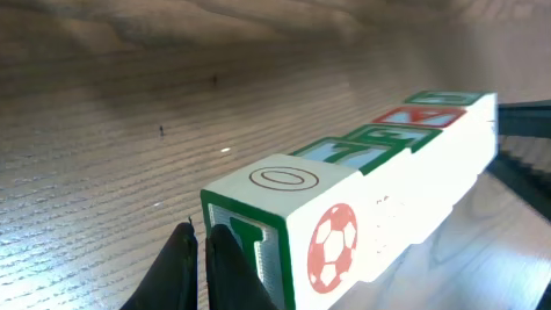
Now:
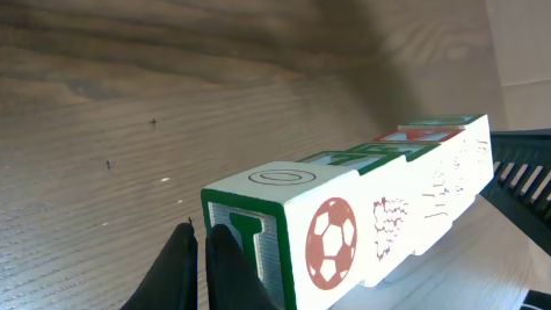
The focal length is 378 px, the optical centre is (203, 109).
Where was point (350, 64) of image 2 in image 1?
[422, 18]
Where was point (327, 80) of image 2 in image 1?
[398, 36]
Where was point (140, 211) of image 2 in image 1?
[197, 189]
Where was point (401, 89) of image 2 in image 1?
[468, 50]
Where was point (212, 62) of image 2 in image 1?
[281, 6]
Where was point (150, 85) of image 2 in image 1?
[211, 31]
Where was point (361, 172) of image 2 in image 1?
on the gripper
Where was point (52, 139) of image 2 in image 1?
[94, 98]
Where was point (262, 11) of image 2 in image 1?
out of view
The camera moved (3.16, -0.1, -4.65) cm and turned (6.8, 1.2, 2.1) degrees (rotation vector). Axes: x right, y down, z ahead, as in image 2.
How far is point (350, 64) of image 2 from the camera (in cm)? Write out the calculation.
In image 1: (422, 18)
Lens distortion: small
With the camera's turn undone = (422, 18) rotated by (-6.8, -1.2, -2.1) degrees = (404, 58)
Shift in x = 404 - 350 = 54 px
Pixels from centre = 404 - 203 = 201 px
Depth = (focal length * move right - pixels from centre * move ahead) / shift = (378 * 3.16 - 201 * (-4.65)) / 54 = (1194.48 - (-934.65)) / 54 = 2129.13 / 54 = 39.4 cm
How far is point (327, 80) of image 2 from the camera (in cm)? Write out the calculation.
In image 1: (398, 36)
Lens distortion: small
With the camera's turn undone = (398, 36) rotated by (-6.8, -1.2, -2.1) degrees = (383, 75)
Shift in x = 383 - 327 = 56 px
Pixels from centre = 383 - 203 = 180 px
Depth = (focal length * move right - pixels from centre * move ahead) / shift = (378 * 3.16 - 180 * (-4.65)) / 56 = (1194.48 - (-837)) / 56 = 2031.48 / 56 = 36.3 cm
